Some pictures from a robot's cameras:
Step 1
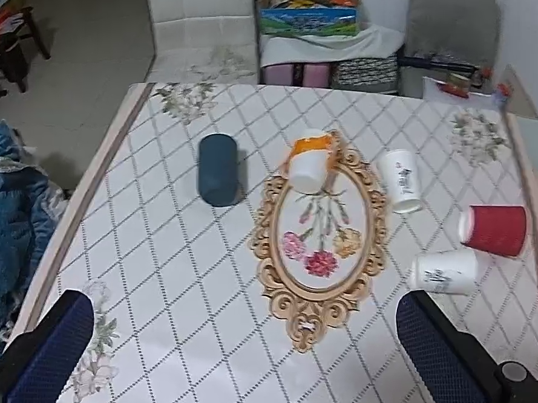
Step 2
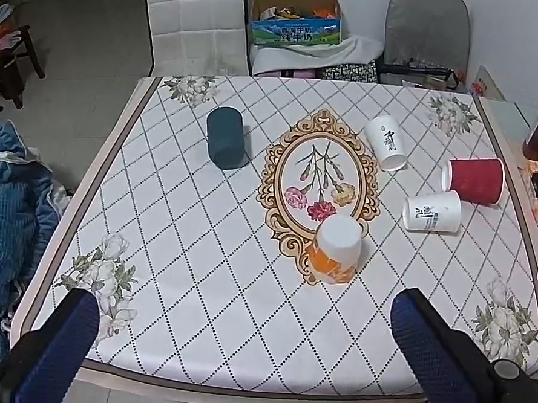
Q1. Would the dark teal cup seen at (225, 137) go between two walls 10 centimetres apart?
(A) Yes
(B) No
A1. (A)

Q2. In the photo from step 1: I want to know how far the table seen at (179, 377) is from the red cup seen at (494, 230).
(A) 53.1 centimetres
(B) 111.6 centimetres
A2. (A)

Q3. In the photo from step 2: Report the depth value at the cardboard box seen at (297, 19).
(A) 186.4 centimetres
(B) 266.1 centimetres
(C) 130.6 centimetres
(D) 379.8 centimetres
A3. (C)

